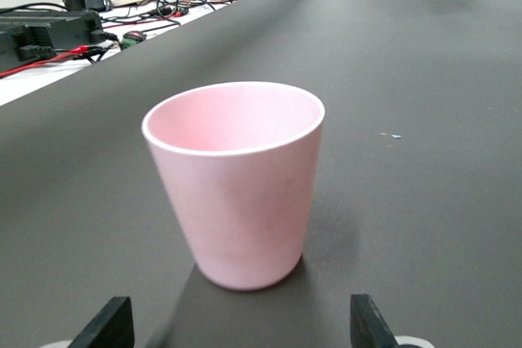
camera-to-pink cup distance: 14.2 cm
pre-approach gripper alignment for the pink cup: Left by 0.5 cm, then up by 5.5 cm
